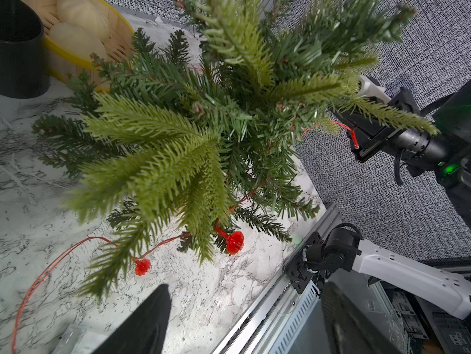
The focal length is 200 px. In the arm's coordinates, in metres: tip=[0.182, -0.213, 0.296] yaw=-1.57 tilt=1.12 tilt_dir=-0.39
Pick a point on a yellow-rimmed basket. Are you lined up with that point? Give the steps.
Yellow-rimmed basket: pixel (66, 65)
Spot straight below the gripper: (124, 298)
Offset right in the picture ≈ -0.171 m
Offset up in the picture ≈ 0.303 m
Picture right, in the arm's axes = (cos(yaw), sin(yaw)) = (cos(-1.57), sin(-1.57)) = (0.001, -1.000)
Picture up, in the arm's axes = (-sin(yaw), cos(yaw)) = (1.000, 0.001)
Move = offset right * picture right + offset up * picture up = -0.171 * (0.001, -1.000) + 0.303 * (1.000, 0.001) = (0.303, 0.171) m
New position = tip + move = (0.182, -0.213) + (0.303, 0.171) = (0.485, -0.042) m
Distance to move = sqrt(0.303^2 + 0.171^2) = 0.348 m
Lined up (within 0.02 m)? 0.348 >= 0.02, so no
